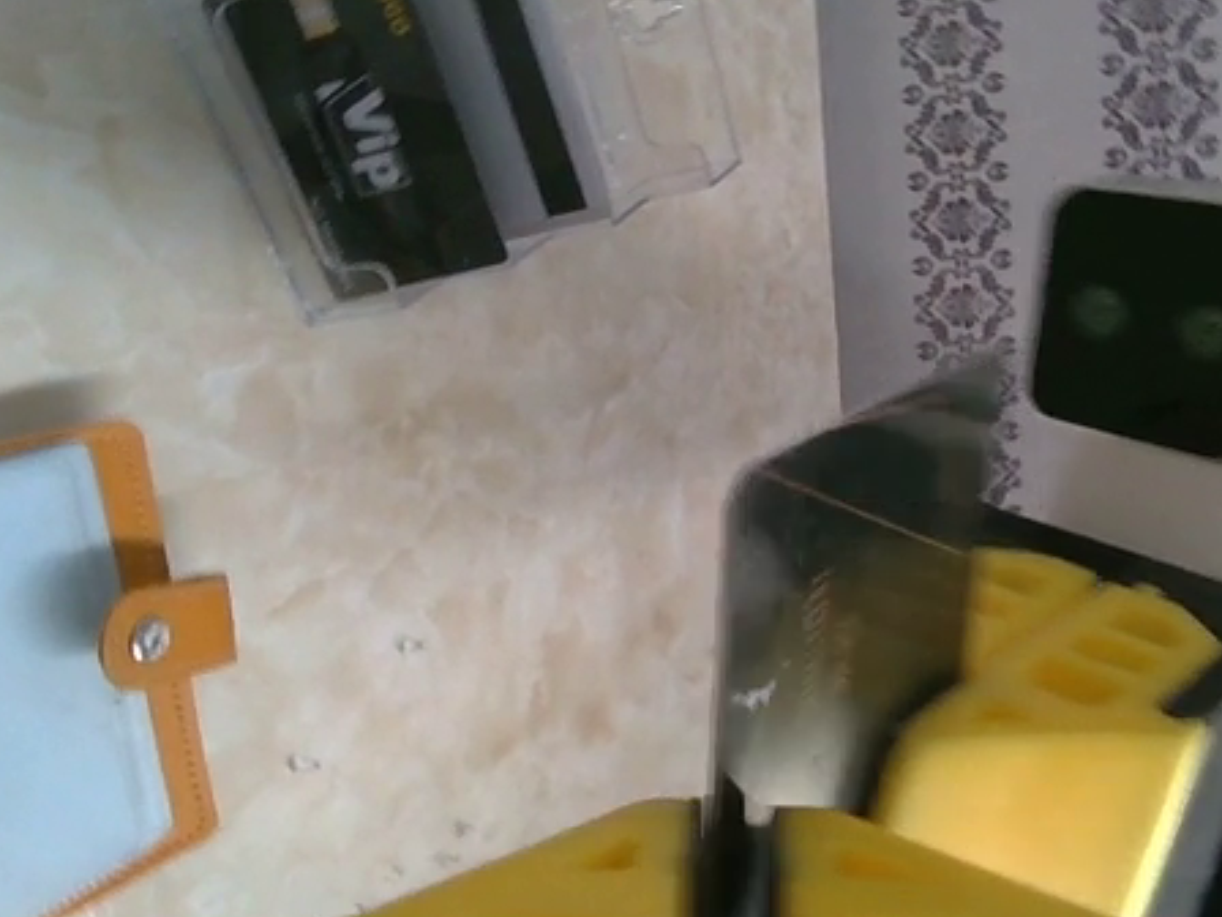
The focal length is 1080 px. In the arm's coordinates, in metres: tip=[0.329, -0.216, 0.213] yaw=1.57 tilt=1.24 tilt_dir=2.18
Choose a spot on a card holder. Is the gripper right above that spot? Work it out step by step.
Card holder: at (170, 620)
Spot straight below the gripper: left of the image
Offset right in the image ≈ 0.080 m
Offset up in the image ≈ 0.015 m
Image right, in the arm's axes = (cos(yaw), sin(yaw)) = (cos(1.57), sin(1.57)) = (0.001, 1.000)
Image up, in the arm's axes = (-sin(yaw), cos(yaw)) = (-1.000, 0.001)
Move = offset right × image right + offset up × image up = 0.080 × (0.001, 1.000) + 0.015 × (-1.000, 0.001) = (-0.015, 0.080) m
New position = tip + move = (0.329, -0.216) + (-0.015, 0.080) = (0.314, -0.136) m
Distance to move = √((-0.015)² + 0.080²) = 0.081 m
Lined up (within 0.02 m)? 0.081 ≥ 0.02, so no
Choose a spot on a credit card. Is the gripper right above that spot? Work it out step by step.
Credit card: at (830, 593)
Spot straight below the gripper: left of the image
Offset right in the image ≈ 0.000 m
Offset up in the image ≈ 0.023 m
Image right, in the arm's axes = (cos(yaw), sin(yaw)) = (cos(1.57), sin(1.57)) = (0.001, 1.000)
Image up, in the arm's axes = (-sin(yaw), cos(yaw)) = (-1.000, 0.001)
Move = offset right × image right + offset up × image up = 0.000 × (0.001, 1.000) + 0.023 × (-1.000, 0.001) = (-0.023, 0.000) m
New position = tip + move = (0.329, -0.216) + (-0.023, 0.000) = (0.306, -0.216) m
Distance to move = √((-0.023)² + 0.000²) = 0.023 m
Lined up (within 0.02 m)? 0.023 ≥ 0.02, so no
